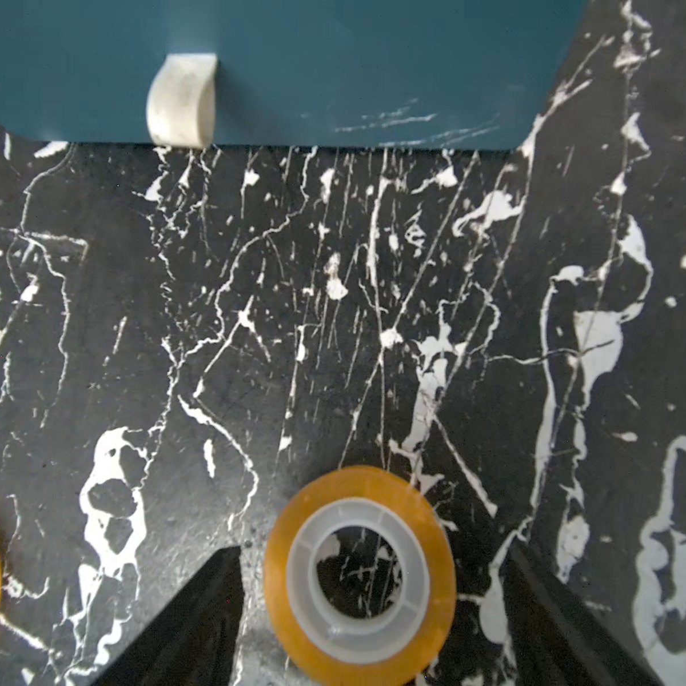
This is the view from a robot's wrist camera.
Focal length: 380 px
How close are the fingertips to the orange tape roll @ (350, 651), distance-wise?
2.9 centimeters
